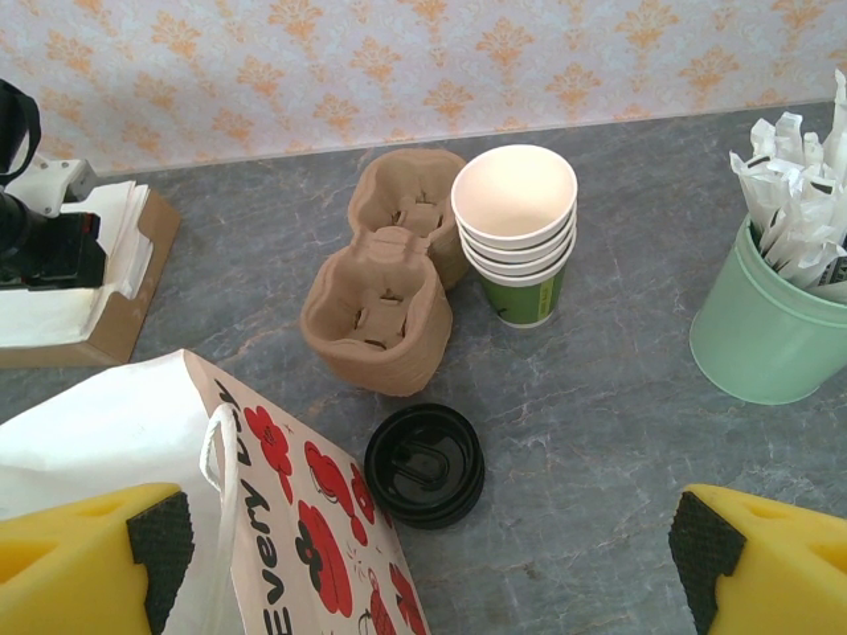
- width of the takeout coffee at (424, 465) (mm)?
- roughly 89 mm
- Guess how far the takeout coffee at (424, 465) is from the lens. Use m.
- roughly 0.410 m
